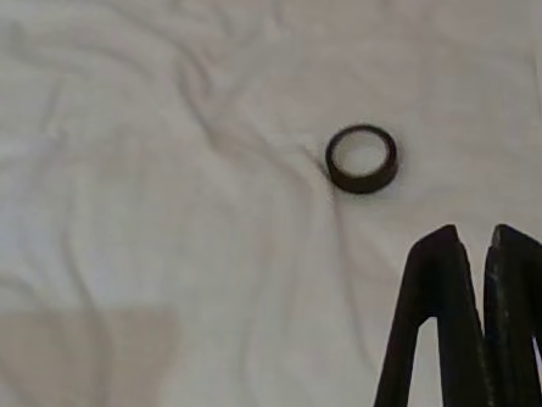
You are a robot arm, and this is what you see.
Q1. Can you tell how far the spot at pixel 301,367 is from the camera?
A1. Looks like 0.514 meters.

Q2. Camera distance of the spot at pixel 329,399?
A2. Somewhere near 0.499 meters.

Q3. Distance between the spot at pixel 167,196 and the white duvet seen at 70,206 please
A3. About 0.070 meters, straight-line.

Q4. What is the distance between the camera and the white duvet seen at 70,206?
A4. Its depth is about 0.619 meters.

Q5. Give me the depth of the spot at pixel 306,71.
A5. Roughly 0.684 meters.

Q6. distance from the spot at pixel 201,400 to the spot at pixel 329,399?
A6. Somewhere around 0.082 meters.

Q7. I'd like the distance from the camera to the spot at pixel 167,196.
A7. Somewhere near 0.614 meters.

